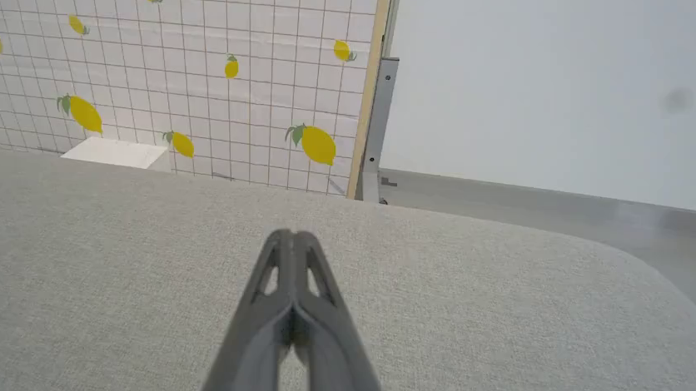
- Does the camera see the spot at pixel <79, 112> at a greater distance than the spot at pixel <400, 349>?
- yes
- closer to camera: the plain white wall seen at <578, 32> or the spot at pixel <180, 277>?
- the spot at pixel <180, 277>
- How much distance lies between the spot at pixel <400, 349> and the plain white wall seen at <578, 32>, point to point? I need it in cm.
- 91.7 centimetres
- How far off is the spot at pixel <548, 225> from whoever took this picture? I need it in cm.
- 113.8 centimetres
